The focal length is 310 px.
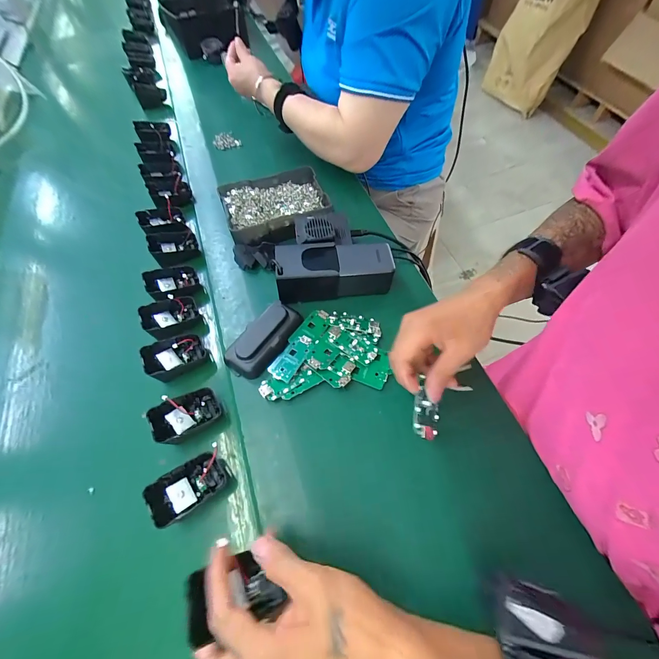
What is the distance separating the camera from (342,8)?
442 millimetres

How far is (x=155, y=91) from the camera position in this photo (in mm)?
768

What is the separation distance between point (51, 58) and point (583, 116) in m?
2.722

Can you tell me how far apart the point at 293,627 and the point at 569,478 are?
0.260 metres

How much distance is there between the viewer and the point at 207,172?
0.609 m

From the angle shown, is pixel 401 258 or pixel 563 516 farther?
pixel 401 258

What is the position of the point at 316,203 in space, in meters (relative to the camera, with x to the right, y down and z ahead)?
(-0.020, -0.204, 0.500)

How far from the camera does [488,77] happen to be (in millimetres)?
1823

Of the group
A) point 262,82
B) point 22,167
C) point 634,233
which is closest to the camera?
point 634,233

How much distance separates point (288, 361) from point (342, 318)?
0.093 meters

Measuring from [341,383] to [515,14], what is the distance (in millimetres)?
2554

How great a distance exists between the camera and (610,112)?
1.749 meters

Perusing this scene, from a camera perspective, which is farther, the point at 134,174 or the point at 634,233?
the point at 134,174

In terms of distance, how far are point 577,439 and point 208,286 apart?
1.511 feet

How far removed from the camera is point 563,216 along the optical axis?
36.1cm

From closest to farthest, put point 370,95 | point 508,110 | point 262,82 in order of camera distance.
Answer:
point 370,95
point 262,82
point 508,110

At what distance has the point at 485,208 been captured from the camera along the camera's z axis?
1548 mm

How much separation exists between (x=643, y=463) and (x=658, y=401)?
0.044m

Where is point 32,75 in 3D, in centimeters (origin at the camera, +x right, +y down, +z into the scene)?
(-108.7, -92.7, 113.3)

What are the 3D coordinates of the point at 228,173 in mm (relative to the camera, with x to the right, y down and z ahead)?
(-215, -332, 661)

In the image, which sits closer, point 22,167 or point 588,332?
point 588,332

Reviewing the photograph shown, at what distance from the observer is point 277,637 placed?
194 mm

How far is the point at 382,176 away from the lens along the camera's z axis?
636 mm
